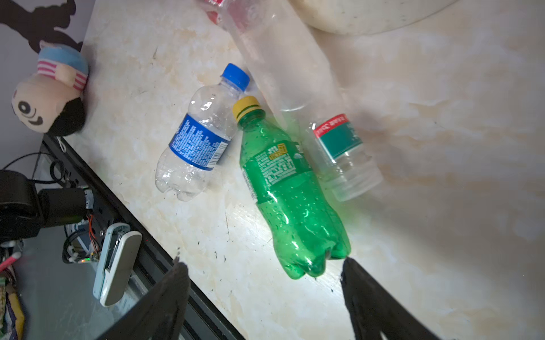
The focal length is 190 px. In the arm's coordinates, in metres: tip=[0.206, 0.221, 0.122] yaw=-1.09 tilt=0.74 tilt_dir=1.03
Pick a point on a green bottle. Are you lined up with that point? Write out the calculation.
Green bottle: pixel (309, 234)
Where the gripper would land if it went straight down: (300, 244)
Gap right in the picture ~ 0.007 m
Gap up in the picture ~ 0.007 m
Picture right, in the arm's axes = (cos(yaw), sin(yaw)) = (cos(-1.09), sin(-1.09)) = (0.462, -0.887)
Picture up, in the arm's axes = (-sin(yaw), cos(yaw)) = (0.887, 0.462)
Move = gap right * picture right + gap up * picture up = 0.007 * (0.462, -0.887) + 0.007 * (0.887, 0.462) = (0.009, -0.003) m
New position = tip + move = (0.206, 0.221) + (0.009, -0.003) = (0.215, 0.218) m
Distance to move = sqrt(0.009**2 + (-0.003)**2) = 0.009 m
Lined up (within 0.02 m)? 0.009 < 0.02, so yes
